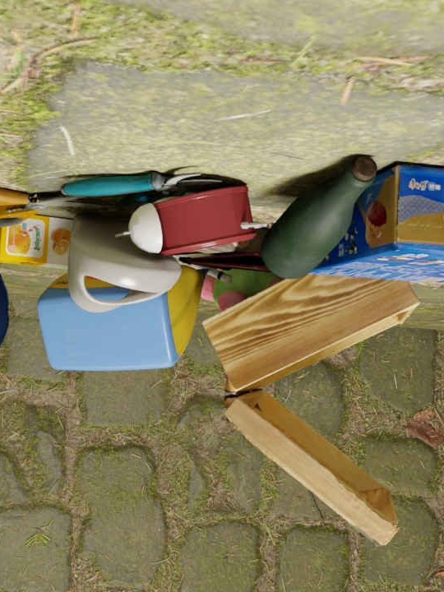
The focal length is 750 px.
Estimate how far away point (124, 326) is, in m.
0.869
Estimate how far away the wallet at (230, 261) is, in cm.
90.6
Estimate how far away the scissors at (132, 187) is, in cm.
68.5
